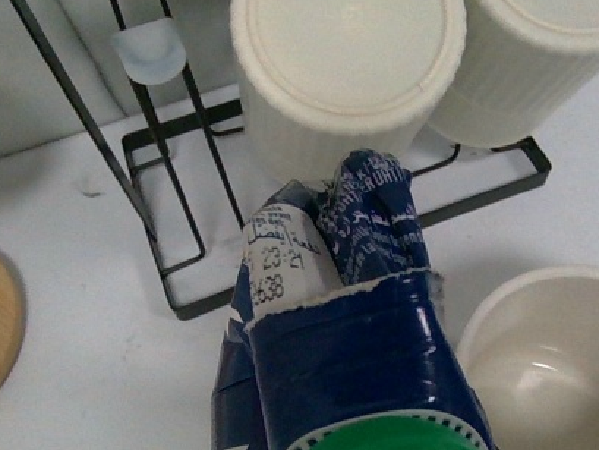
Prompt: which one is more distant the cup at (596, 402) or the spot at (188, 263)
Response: The spot at (188, 263)

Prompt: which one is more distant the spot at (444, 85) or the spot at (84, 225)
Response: The spot at (84, 225)

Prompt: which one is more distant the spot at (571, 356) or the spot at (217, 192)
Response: The spot at (217, 192)

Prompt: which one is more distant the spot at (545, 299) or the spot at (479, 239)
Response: The spot at (479, 239)

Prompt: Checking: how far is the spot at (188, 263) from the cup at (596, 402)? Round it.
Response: Around 22 cm

